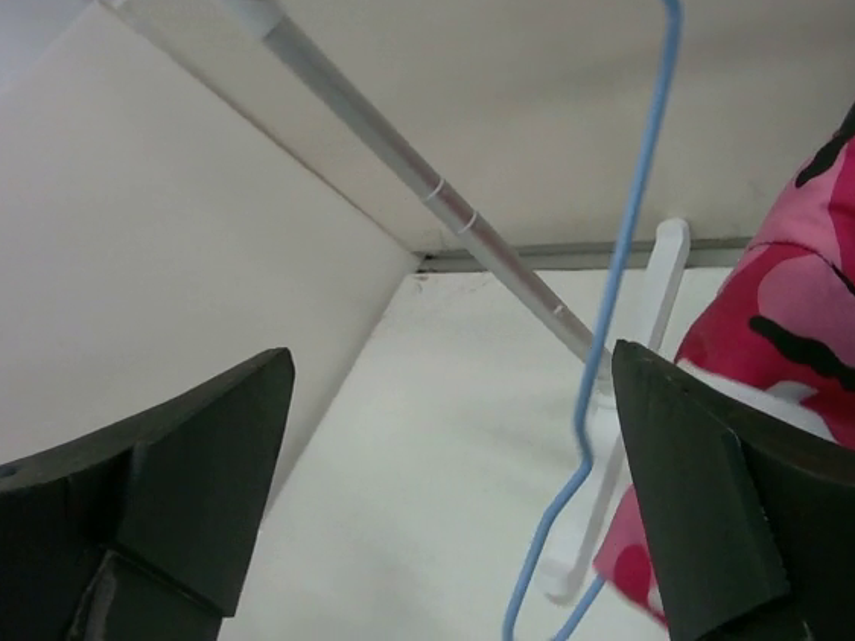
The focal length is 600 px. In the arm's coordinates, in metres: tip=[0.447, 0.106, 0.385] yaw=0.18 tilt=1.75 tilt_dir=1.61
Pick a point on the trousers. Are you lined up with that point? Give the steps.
Trousers: at (849, 322)
Going straight down, the gripper lands: below the image
Gap right in the image ≈ 0.087 m
Gap up in the image ≈ 0.056 m
Image right, in the arm's axes = (cos(yaw), sin(yaw)) = (cos(0.18), sin(0.18)) = (0.984, 0.179)
Image up, in the arm's axes = (-sin(yaw), cos(yaw)) = (-0.179, 0.984)
Move = gap right × image right + gap up × image up = 0.087 × (0.984, 0.179) + 0.056 × (-0.179, 0.984) = (0.076, 0.071) m
Target = tip + move = (0.447, 0.106) + (0.076, 0.071) = (0.523, 0.177) m
Length of the move = √(0.076² + 0.071²) = 0.104 m
Lined up (within 0.02 m)? 0.104 ≥ 0.02, so no
